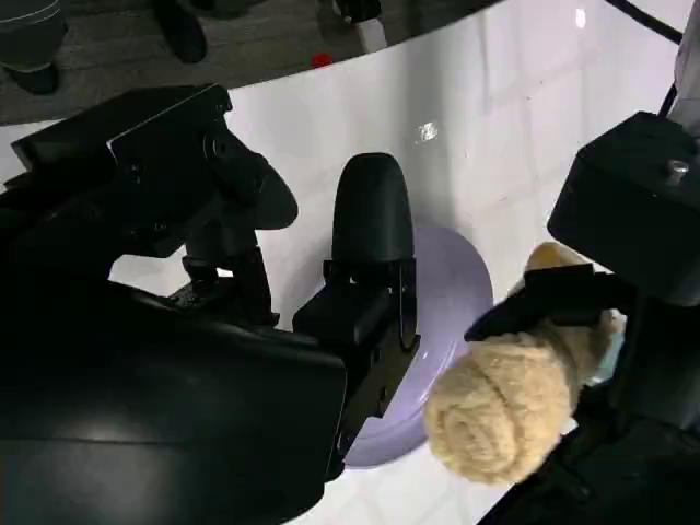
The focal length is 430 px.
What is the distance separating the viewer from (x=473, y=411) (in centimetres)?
16.1

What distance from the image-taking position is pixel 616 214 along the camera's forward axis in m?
0.137

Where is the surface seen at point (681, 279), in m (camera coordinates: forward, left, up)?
(0.131, -0.102, -0.004)

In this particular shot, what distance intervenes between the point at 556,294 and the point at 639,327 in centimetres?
3.4

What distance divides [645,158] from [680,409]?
9.9 centimetres

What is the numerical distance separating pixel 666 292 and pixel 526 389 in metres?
0.057

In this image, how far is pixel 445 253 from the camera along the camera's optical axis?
1.133 feet

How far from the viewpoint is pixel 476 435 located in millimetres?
161

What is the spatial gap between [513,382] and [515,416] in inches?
0.48

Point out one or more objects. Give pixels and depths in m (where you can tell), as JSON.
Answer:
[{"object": "plate", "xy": [443, 289]}, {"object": "towel", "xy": [509, 410], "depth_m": 0.159}]

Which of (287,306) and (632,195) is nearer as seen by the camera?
(632,195)

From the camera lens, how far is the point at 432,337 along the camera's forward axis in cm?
37.0

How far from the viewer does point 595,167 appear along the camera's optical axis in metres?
0.136

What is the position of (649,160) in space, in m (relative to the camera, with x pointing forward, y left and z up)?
(0.138, -0.097, 0.035)

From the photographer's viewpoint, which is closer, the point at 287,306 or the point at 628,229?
the point at 628,229

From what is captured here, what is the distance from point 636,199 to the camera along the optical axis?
0.131 meters

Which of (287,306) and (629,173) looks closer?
(629,173)

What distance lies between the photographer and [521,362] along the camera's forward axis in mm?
166
